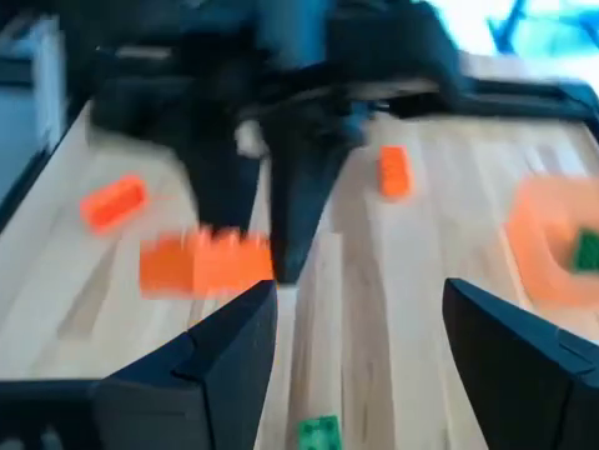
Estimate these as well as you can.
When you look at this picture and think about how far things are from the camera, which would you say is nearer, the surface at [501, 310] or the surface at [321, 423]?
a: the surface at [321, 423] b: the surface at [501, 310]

b: the surface at [501, 310]

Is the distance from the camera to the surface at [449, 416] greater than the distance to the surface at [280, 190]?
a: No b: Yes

b: Yes

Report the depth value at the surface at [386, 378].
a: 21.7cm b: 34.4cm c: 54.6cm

b: 34.4cm

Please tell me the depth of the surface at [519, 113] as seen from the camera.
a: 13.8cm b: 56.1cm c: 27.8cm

b: 56.1cm

